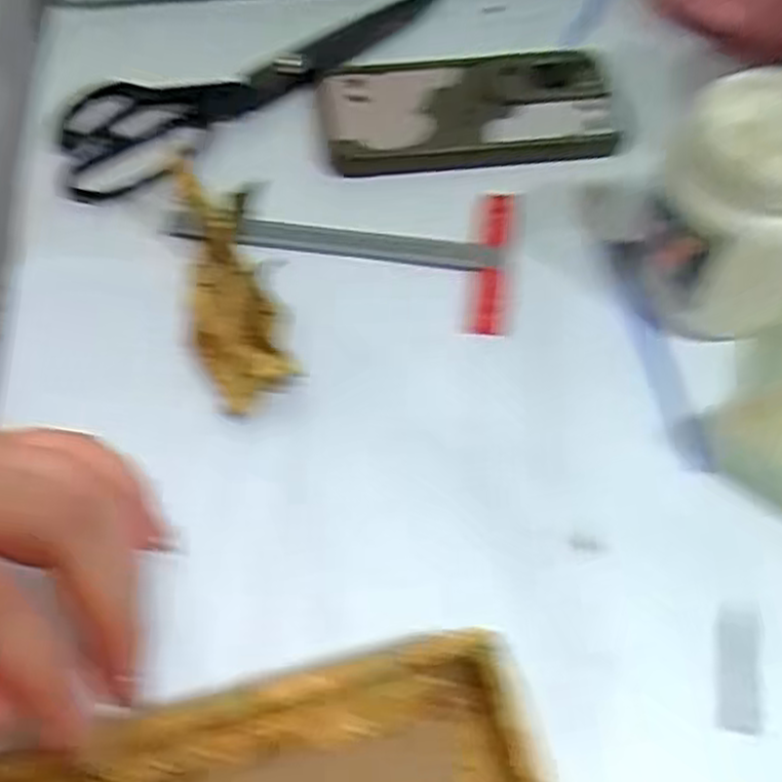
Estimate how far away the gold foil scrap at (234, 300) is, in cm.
37.4
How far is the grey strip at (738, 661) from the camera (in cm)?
28.9
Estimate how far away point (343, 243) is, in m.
0.39
